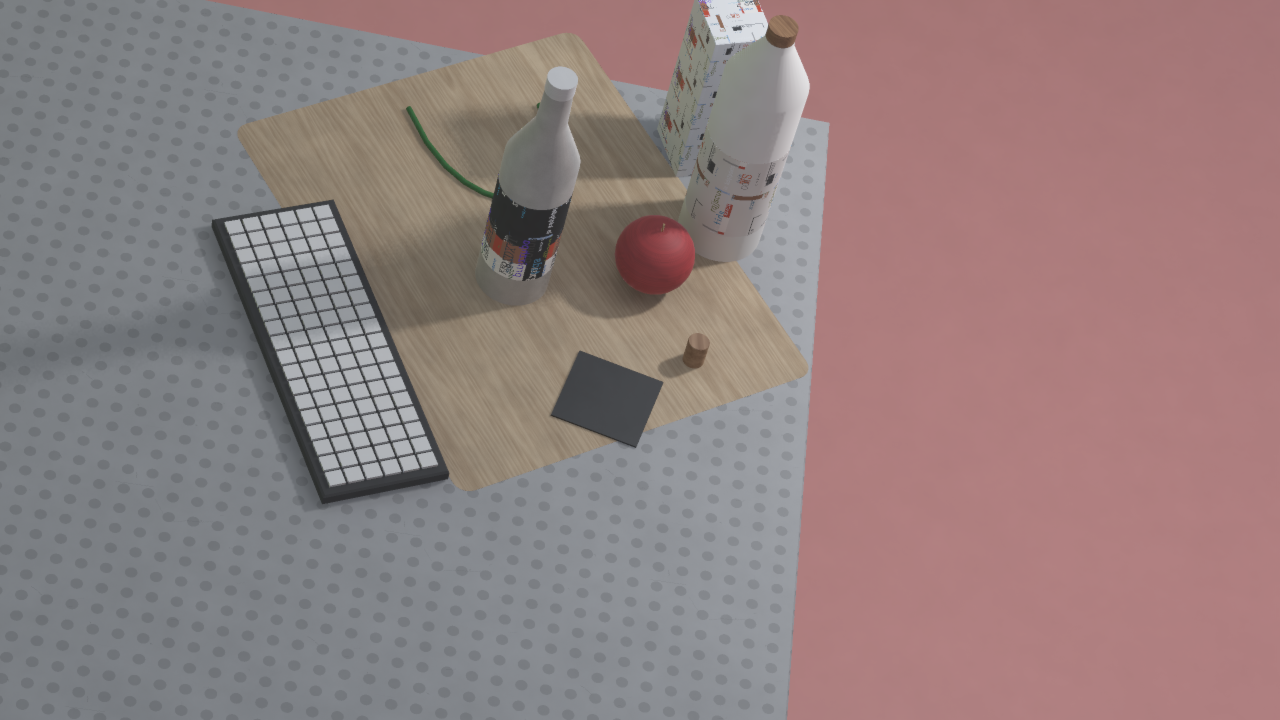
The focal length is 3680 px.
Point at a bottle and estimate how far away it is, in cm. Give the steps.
Position in the image: (531, 199)
Edges: (498, 176), (571, 194)
Apparent size = √((571 - 498)² + (194 - 176)²) = 75 px
Actual size ≈ 7.5 cm
Depth = focal length × actual size / apparent size = 3680 × 7.5 / 75 = 368.0 cm
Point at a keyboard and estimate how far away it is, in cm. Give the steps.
Position in the image: (329, 351)
Edges: (270, 373), (386, 326)
Apparent size = √((386 - 270)² + (373 - 326)²) = 125 px
Actual size ≈ 13.1 cm
Depth = focal length × actual size / apparent size = 3680 × 13.1 / 125 = 385.7 cm
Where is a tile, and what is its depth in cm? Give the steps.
Position in the image: (607, 399)
Edges: (565, 382), (649, 414)
Apparent size = √((649 - 565)² + (414 - 382)²) = 90 px
Actual size ≈ 9.0 cm
Depth = focal length × actual size / apparent size = 3680 × 9.0 / 90 = 368.0 cm
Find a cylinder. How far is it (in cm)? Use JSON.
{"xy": [696, 350], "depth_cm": 371.7}
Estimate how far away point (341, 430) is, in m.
3.584
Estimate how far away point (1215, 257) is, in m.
5.079
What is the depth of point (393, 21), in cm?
506.0
